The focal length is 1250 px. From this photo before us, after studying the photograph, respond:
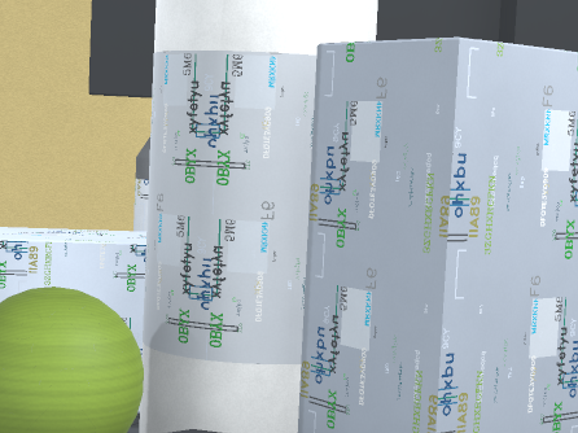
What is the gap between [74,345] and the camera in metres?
0.422

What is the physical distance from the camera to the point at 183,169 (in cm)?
46.9

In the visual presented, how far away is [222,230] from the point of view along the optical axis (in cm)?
46.2

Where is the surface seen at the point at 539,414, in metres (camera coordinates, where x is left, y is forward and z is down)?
(-0.087, 0.432, 0.068)

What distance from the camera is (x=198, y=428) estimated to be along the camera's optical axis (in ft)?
1.537

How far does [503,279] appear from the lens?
0.415 meters

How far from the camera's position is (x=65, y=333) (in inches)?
16.66

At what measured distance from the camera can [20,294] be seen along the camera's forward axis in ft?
1.447

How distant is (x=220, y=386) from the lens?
0.465 metres

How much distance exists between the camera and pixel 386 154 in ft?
1.370

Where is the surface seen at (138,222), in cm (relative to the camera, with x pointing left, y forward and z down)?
(10.6, 87.1, 0.4)

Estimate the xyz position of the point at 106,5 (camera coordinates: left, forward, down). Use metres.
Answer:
(0.106, 0.724, -0.122)
